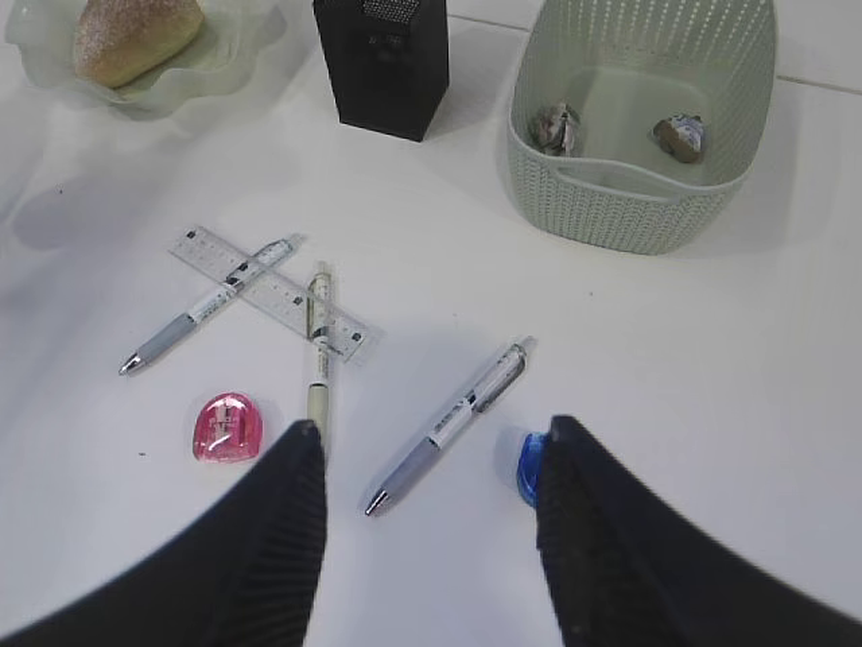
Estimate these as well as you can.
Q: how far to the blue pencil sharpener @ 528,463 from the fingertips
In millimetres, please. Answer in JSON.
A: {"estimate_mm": 271}
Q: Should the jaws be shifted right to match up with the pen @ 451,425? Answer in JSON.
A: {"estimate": true}
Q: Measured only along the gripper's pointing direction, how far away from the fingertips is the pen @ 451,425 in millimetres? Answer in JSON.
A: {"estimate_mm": 231}
